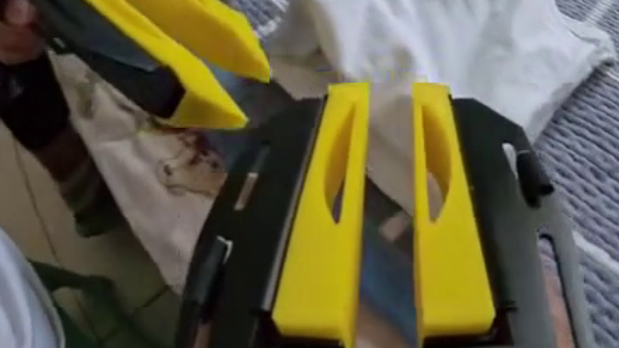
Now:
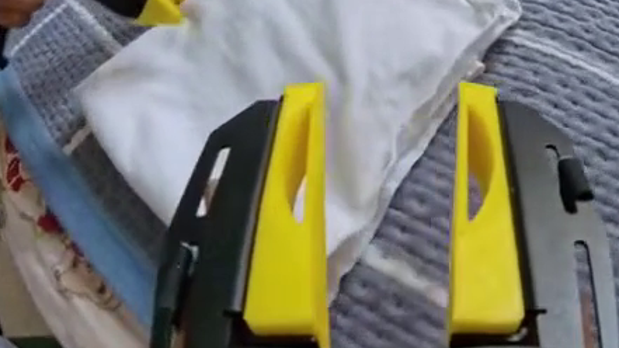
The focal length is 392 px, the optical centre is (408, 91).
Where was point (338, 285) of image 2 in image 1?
hidden
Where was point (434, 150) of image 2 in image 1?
[548, 128]
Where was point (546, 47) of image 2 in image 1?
out of view
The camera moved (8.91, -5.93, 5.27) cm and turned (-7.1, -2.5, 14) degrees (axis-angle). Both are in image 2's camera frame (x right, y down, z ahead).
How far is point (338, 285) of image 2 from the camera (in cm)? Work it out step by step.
In image 1: hidden, so can't triangulate
Depth by eye ≈ 15.6 cm
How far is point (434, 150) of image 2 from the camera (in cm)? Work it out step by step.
In image 1: (548, 128)
Lens distortion: small
With the camera's turn undone = (548, 128) rotated by (7.1, 2.5, -14) degrees = (567, 42)
Parallax in x = 567 − 434 = 133 px
Pixels from centre = 567 − 408 = 159 px
Depth = (focal length × move right − pixels from centre × move ahead) ÷ parallax = (392 × 8.91 − 159 × 5.27) ÷ 133 = (3492.72 − 837.93) ÷ 133 = 2654.79 ÷ 133 = 20.0 cm
